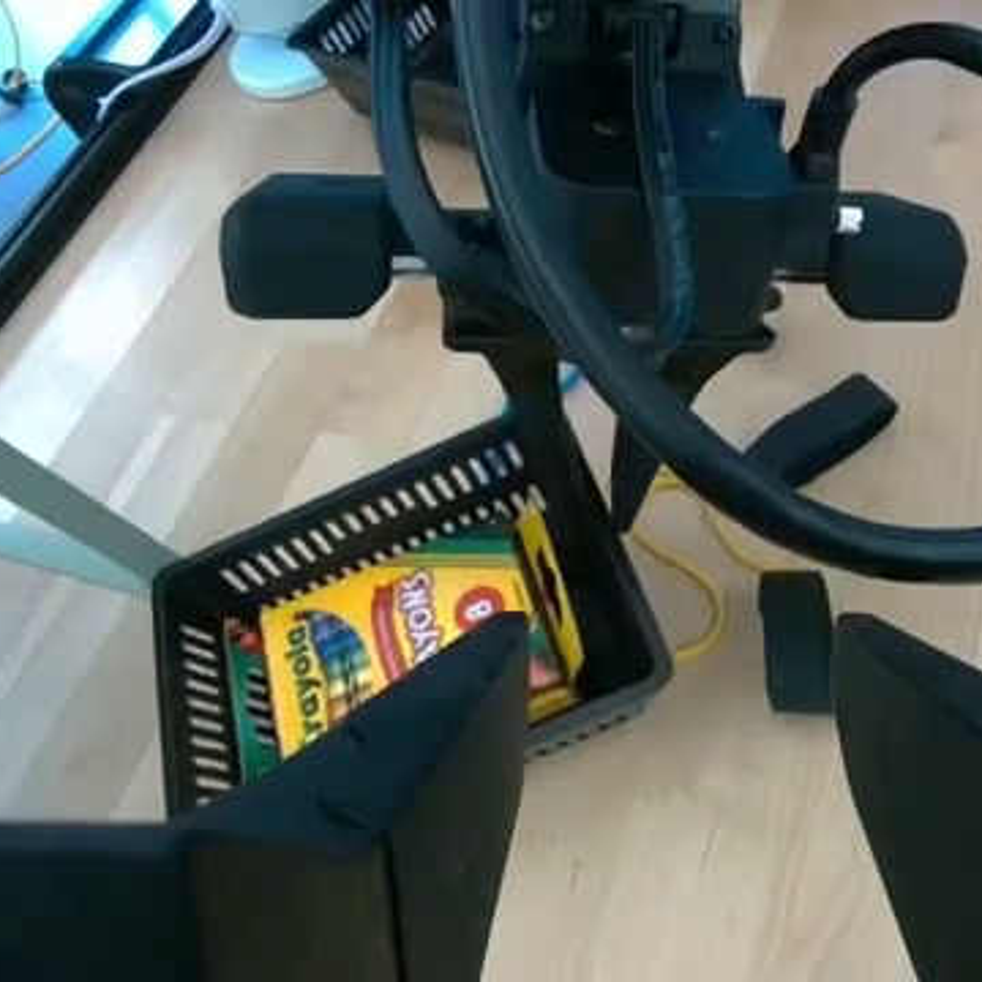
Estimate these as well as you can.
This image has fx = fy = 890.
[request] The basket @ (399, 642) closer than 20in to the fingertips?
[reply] yep
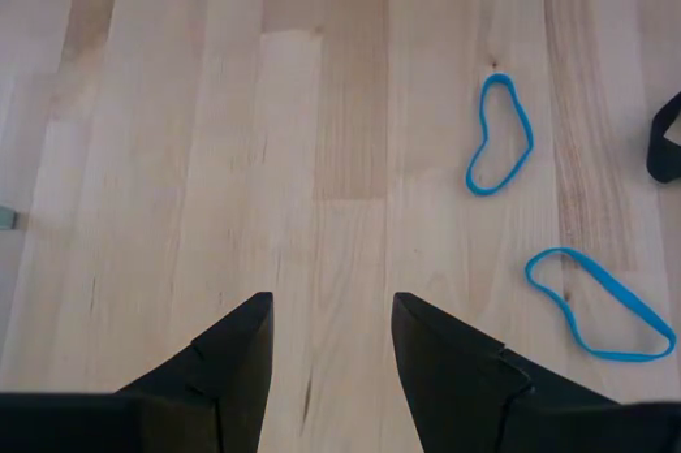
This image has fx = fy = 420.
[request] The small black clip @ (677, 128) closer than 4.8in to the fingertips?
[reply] nope
